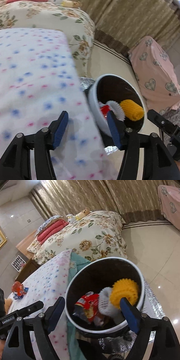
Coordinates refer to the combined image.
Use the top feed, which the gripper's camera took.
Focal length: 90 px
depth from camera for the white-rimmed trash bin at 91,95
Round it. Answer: The white-rimmed trash bin at 91,95 sits about 0.22m away.
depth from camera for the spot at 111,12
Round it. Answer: The spot at 111,12 sits about 1.26m away.
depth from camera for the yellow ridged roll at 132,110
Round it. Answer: The yellow ridged roll at 132,110 sits about 0.25m away.
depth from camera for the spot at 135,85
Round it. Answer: The spot at 135,85 sits about 1.43m away.
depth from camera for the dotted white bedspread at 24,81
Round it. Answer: The dotted white bedspread at 24,81 sits about 0.13m away.
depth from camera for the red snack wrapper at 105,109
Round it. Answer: The red snack wrapper at 105,109 sits about 0.25m away.
